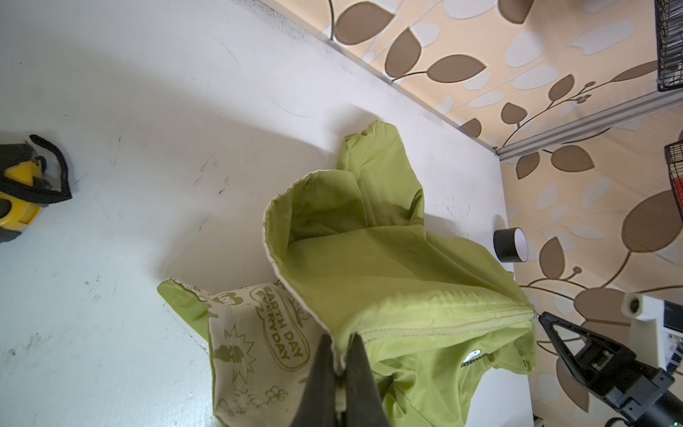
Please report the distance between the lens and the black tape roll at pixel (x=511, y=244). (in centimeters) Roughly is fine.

roughly 61 cm

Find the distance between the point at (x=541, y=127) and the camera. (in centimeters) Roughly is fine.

roughly 68 cm

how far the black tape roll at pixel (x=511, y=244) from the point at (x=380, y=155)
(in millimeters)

roughly 462 mm

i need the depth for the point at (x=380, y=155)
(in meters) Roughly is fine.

roughly 0.39 m

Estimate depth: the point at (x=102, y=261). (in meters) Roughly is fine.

roughly 0.21 m

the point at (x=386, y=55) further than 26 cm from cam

yes

